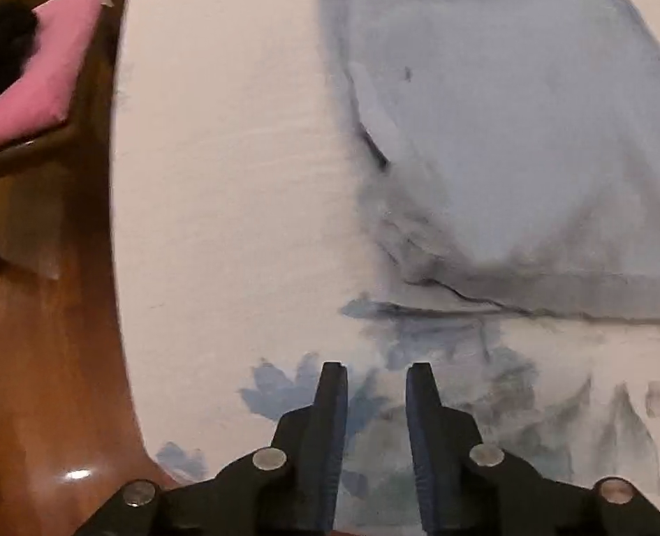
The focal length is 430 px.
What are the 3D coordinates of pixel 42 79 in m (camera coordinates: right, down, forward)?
(-0.452, -0.284, 0.508)

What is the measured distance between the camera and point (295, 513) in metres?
0.069

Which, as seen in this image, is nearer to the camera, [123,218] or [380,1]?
[123,218]

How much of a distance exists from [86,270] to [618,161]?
1.030 meters

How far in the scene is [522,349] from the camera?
13.9 centimetres

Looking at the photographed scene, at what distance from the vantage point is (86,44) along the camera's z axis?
0.560m

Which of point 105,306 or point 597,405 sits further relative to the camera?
point 105,306

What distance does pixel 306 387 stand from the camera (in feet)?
0.455

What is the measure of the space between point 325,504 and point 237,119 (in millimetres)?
155

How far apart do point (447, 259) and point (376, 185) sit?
41 millimetres

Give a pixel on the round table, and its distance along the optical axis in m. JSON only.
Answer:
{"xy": [223, 183], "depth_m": 0.165}

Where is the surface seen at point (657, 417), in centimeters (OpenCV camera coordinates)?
(13.2, 6.3, 12.9)

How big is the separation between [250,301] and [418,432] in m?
0.079

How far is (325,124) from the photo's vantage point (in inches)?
6.92

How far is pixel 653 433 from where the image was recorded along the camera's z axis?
5.00 inches

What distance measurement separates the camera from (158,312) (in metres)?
0.146

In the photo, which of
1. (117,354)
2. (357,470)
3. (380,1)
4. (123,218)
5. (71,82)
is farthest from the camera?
(117,354)

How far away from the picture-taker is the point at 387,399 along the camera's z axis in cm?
13.5

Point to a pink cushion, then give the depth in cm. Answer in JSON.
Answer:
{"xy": [32, 73], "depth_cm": 51.6}
